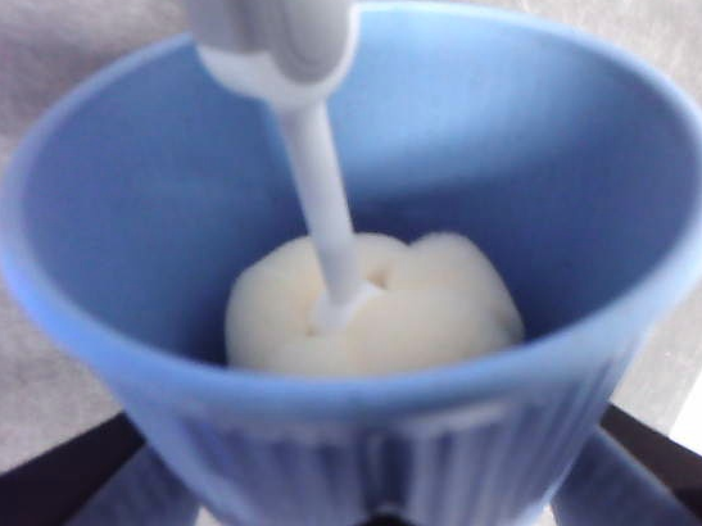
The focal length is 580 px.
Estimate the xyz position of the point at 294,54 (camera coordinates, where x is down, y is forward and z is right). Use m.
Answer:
(-0.025, 0.069, -0.007)

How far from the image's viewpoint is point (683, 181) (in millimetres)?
65

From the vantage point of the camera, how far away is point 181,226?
3.98 inches

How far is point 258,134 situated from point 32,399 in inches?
4.54

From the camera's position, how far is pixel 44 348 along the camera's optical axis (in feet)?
0.543

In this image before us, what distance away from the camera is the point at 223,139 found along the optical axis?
0.340 feet

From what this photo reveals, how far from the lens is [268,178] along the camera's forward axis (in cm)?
11.4

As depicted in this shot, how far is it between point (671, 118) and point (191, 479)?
2.88 inches

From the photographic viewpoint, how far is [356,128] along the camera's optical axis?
0.110m

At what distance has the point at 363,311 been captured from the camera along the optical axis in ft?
0.331

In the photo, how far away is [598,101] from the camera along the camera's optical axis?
83 millimetres

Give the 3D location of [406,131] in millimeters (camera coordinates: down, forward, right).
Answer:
(-25, 108, 10)

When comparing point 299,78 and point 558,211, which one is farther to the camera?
point 558,211

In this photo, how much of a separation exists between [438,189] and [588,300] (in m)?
0.037

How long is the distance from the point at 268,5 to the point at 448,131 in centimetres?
4.9

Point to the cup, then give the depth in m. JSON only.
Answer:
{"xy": [381, 425], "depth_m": 0.049}

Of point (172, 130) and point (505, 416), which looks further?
point (172, 130)

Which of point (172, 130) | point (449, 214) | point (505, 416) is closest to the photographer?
point (505, 416)
